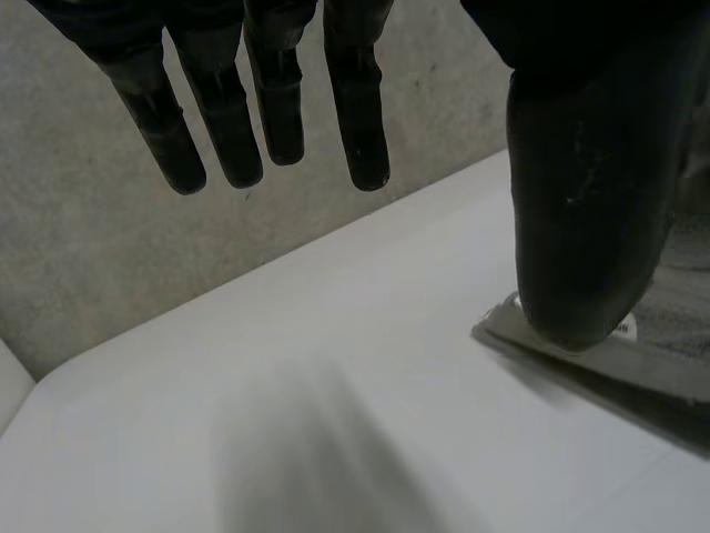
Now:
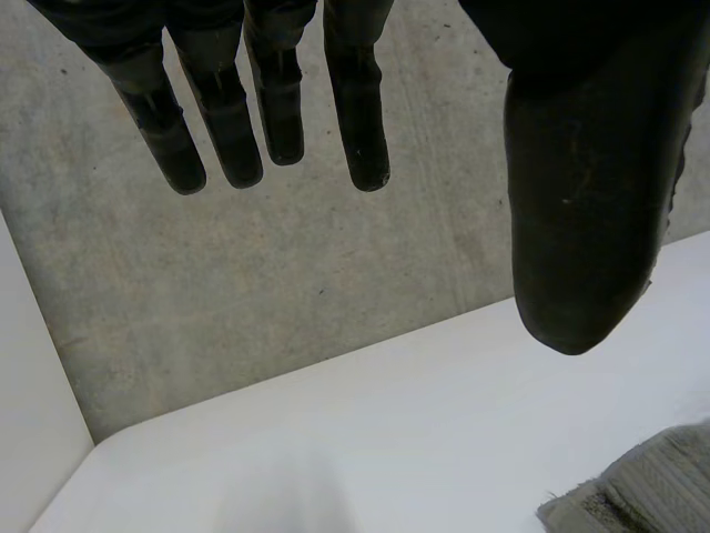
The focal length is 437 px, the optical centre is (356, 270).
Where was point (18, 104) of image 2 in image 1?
out of view
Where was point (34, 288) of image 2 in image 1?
out of view
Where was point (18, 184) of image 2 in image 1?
out of view
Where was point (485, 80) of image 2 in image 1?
out of view
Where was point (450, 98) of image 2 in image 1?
out of view
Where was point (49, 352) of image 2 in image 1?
out of view
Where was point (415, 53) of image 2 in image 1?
out of view
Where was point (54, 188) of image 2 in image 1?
out of view
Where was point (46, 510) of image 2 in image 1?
out of view
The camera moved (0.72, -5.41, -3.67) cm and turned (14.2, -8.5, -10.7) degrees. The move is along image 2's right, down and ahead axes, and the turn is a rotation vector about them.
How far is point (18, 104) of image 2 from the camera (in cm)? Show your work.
In image 1: out of view, so can't triangulate
Estimated depth ≈ 53.9 cm
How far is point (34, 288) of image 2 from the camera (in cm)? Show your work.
In image 1: out of view, so can't triangulate
Estimated depth ≈ 56.4 cm
